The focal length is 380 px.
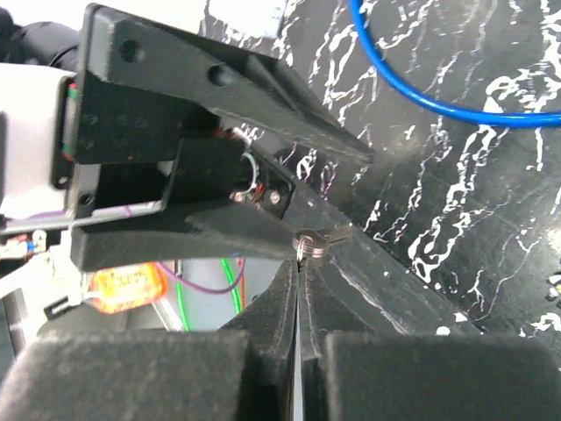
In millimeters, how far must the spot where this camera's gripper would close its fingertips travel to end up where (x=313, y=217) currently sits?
390

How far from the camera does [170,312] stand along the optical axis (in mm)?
953

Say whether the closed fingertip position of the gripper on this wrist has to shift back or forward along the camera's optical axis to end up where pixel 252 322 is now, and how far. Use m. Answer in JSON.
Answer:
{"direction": "back", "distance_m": 0.066}

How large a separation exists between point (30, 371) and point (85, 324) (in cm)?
265.6

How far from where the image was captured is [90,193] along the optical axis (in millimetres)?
172

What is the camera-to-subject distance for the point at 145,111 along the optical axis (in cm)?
16.7

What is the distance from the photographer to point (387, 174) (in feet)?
1.433

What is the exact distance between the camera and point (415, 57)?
0.395 m

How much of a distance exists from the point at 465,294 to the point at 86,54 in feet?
1.240

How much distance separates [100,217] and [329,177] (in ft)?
1.203

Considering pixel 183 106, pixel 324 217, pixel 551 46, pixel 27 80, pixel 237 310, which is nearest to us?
pixel 27 80

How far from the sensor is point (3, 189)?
152mm

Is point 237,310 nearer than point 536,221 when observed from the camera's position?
No

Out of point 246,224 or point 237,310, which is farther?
point 237,310

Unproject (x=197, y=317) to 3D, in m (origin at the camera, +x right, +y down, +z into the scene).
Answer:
(-0.181, 0.236, 0.845)

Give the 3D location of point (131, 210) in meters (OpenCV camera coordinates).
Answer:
(-0.076, 0.000, 0.198)

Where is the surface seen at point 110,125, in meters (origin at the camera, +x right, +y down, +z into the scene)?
(-0.069, -0.034, 0.158)

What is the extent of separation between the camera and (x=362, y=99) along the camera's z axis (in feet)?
1.487

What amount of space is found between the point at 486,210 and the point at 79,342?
1.264 feet

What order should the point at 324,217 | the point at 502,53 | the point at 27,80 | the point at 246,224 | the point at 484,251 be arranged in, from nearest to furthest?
the point at 27,80
the point at 246,224
the point at 502,53
the point at 484,251
the point at 324,217

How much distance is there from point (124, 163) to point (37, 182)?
0.111 ft

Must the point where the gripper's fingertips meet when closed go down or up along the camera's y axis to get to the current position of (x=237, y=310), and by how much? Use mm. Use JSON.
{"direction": "down", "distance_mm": 163}

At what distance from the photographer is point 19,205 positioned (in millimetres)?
159

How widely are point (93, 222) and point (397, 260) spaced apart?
1.153 ft

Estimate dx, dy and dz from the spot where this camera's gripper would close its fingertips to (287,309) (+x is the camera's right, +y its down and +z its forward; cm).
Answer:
(-0.6, 0.3, -5.8)

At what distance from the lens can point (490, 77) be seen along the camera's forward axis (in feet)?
1.112

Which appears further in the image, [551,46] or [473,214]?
[473,214]
